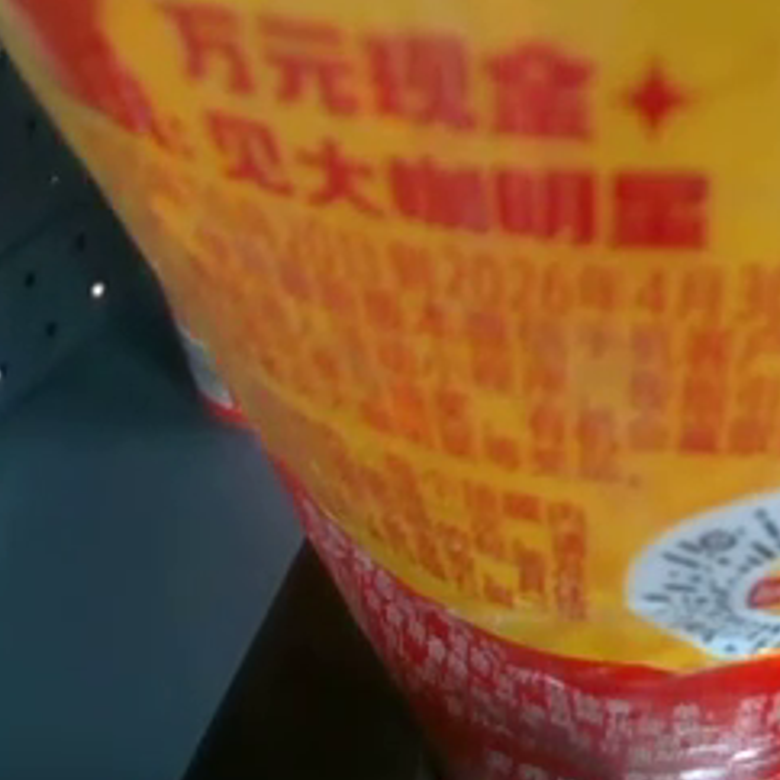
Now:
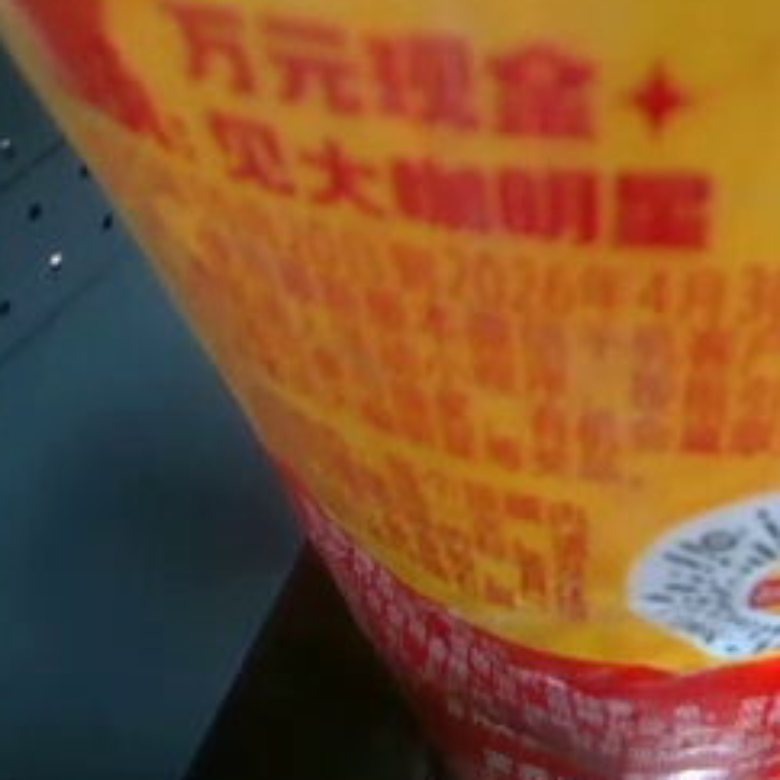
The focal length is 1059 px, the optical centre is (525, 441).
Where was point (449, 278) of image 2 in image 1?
on the gripper
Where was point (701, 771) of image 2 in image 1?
on the gripper
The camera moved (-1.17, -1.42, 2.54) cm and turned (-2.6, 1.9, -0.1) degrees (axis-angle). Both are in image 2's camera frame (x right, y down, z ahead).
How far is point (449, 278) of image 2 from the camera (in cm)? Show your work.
Match in image 1: it moves with the camera, so can't triangulate
Estimated depth ≈ 4.0 cm
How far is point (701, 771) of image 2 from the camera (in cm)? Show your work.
Match in image 1: it moves with the camera, so can't triangulate
Estimated depth ≈ 7.1 cm
